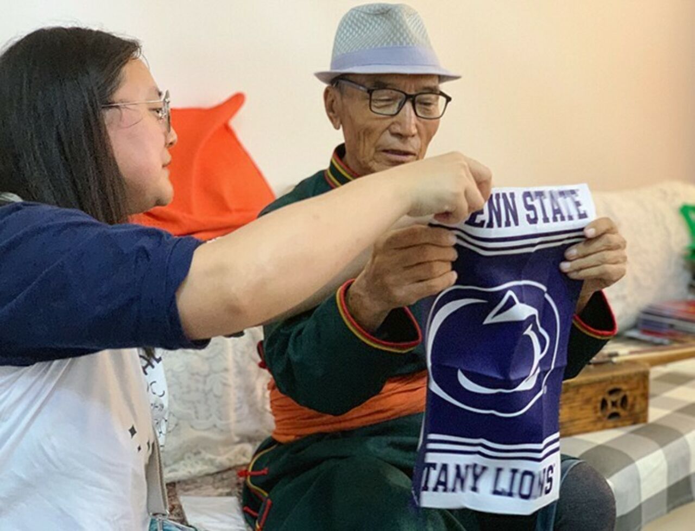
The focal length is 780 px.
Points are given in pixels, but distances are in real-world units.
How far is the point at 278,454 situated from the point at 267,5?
4.05 ft

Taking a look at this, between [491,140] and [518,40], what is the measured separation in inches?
14.1

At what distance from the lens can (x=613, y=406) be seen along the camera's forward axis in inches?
69.2

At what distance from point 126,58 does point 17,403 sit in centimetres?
45

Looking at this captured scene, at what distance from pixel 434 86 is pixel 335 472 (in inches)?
28.8

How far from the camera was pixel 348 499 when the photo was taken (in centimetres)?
108

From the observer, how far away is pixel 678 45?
131 inches

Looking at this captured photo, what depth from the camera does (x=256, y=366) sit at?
1.75 m

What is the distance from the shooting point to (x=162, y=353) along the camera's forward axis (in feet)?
5.19

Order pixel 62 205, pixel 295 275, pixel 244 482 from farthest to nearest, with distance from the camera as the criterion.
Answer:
pixel 244 482 > pixel 62 205 > pixel 295 275

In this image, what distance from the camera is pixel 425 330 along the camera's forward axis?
3.34 ft

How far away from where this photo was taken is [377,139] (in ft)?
4.60

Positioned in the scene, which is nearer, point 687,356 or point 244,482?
point 244,482

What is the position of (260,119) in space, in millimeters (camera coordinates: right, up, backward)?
(-229, 386, -2068)

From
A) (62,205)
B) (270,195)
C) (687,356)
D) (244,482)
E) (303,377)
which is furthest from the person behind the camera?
(687,356)

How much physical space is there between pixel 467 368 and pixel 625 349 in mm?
1559

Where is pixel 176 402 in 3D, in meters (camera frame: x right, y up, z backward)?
(-0.36, -0.29, -1.64)

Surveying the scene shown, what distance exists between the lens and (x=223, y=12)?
196 centimetres

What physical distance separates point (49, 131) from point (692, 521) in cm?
174

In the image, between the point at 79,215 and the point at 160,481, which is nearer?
the point at 79,215

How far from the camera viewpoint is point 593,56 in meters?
2.91

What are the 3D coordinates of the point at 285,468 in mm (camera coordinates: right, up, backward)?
(-101, -329, -1265)
